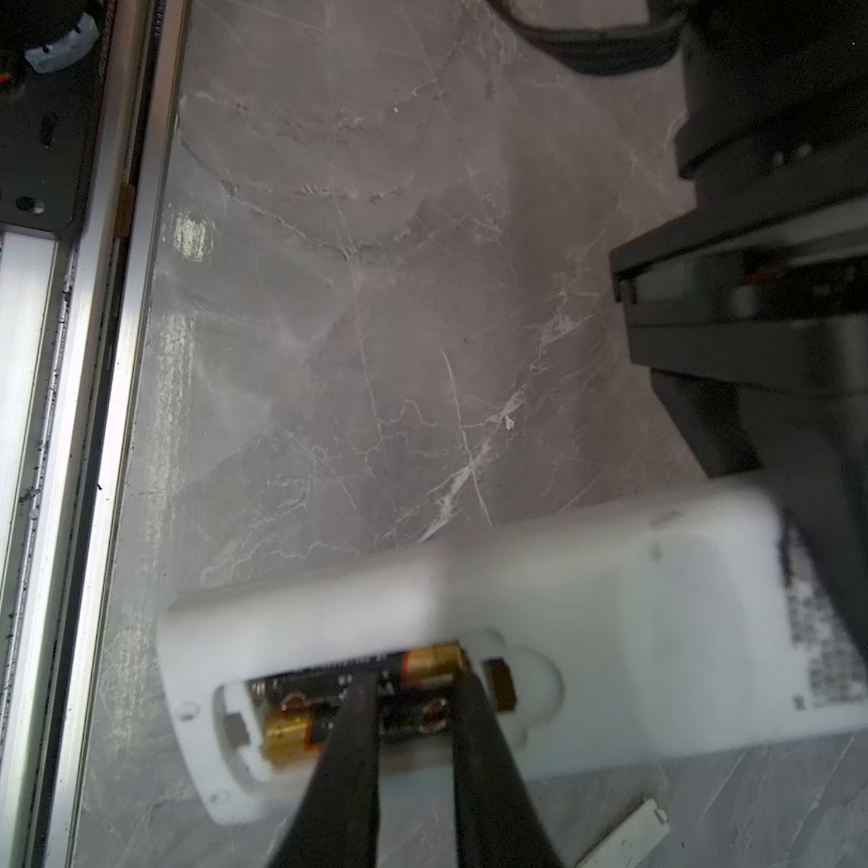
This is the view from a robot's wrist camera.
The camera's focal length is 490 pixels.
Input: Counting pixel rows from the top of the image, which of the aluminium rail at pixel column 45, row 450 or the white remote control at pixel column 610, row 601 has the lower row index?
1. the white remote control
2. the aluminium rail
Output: 2.
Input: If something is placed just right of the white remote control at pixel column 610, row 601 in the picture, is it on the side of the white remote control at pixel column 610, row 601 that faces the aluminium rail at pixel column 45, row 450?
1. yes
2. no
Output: 2.
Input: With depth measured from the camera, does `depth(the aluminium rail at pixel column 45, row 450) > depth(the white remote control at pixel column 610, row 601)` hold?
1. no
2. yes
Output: 2.
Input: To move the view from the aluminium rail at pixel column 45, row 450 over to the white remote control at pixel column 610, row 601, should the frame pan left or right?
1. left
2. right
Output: 2.
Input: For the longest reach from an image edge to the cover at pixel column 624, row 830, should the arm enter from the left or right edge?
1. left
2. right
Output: 1.
